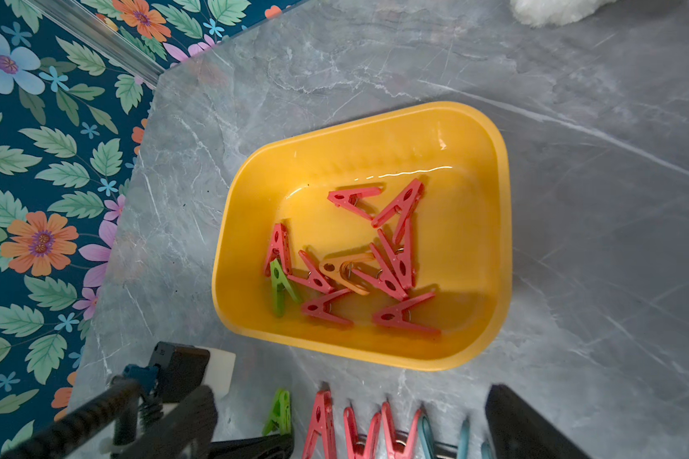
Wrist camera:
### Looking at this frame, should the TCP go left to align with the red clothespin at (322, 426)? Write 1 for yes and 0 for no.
1

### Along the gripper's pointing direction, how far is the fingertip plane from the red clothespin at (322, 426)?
Roughly 0.084 m ahead of the tips.

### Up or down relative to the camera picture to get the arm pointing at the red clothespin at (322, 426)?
The answer is down.

